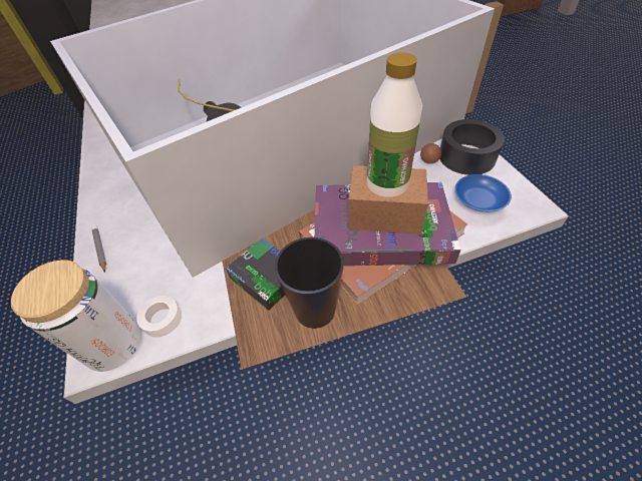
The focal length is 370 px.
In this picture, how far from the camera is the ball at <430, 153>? 67.0 cm.
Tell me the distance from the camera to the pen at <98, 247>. 59.6 cm.
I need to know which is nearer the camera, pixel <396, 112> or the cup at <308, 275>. Pixel <396, 112>.
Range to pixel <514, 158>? 182.8 cm.
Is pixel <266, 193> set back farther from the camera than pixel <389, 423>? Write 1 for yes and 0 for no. 0
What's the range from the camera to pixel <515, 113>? 206.9 cm.
